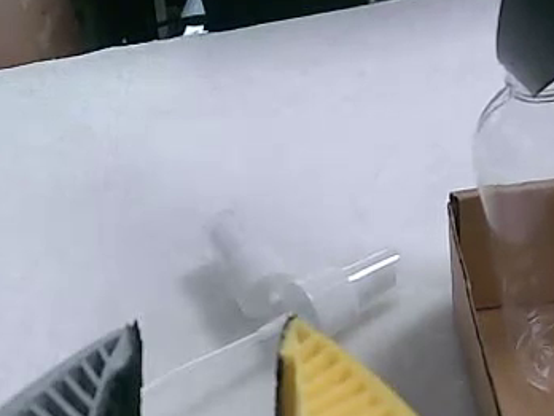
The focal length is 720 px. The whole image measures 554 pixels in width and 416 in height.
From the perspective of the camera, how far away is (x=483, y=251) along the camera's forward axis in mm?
258

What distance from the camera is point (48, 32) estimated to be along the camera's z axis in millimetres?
1290

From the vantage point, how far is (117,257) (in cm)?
32.5

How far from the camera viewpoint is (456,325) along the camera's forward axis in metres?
0.27

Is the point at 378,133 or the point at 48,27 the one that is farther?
the point at 48,27

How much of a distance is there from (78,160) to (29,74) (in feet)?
0.40

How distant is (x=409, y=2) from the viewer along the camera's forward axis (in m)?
0.46

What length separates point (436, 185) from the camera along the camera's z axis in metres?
0.33

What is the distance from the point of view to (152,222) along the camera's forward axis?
33.9 cm

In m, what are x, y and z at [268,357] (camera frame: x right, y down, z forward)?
(-0.003, 0.056, 0.271)

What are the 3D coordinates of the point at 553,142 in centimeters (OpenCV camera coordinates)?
(6.5, -1.5, 17.9)

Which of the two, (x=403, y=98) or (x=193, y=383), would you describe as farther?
(x=403, y=98)

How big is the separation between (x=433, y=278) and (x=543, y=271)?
0.10 meters

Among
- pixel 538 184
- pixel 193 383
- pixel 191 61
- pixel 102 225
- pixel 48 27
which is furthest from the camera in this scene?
pixel 48 27

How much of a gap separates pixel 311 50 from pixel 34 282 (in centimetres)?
21.6

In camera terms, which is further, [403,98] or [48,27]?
[48,27]

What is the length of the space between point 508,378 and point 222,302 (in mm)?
110

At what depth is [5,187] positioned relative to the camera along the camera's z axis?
37.9 cm

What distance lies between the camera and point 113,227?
34.1cm

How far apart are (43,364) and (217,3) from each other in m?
0.47

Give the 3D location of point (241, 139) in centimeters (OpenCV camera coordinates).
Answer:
(-1.9, -3.6, 37.9)

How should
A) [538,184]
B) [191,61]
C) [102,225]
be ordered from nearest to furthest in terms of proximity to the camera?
[538,184] < [102,225] < [191,61]

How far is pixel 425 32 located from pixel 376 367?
0.23 meters
